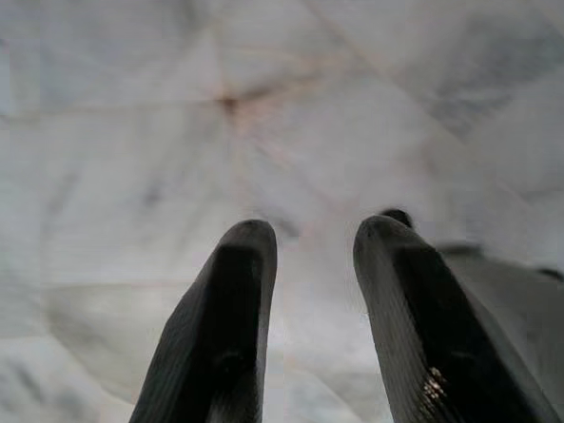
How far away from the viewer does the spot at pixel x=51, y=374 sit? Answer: It's 31.6 inches away.
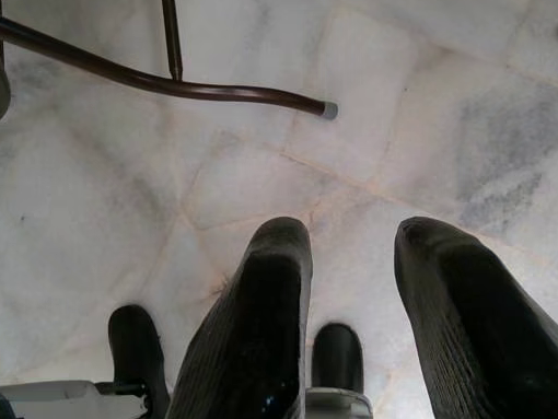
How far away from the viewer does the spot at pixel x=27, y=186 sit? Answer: It's 29.8 inches away.
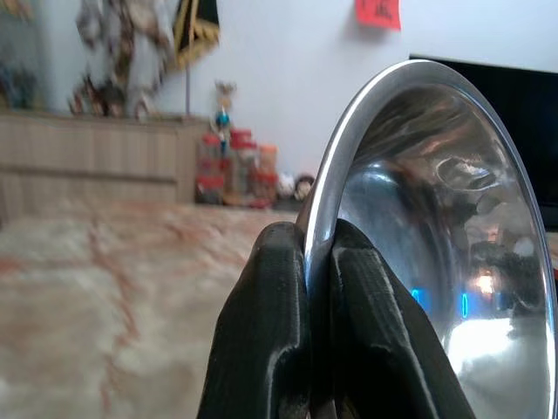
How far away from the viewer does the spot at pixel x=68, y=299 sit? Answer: It's 16.9 inches away.
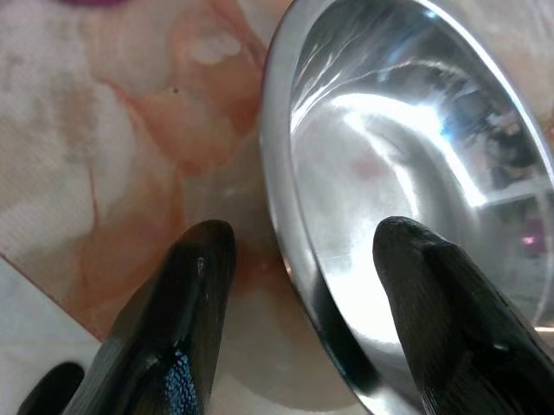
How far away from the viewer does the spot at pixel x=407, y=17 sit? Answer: It's 5.2 inches away.
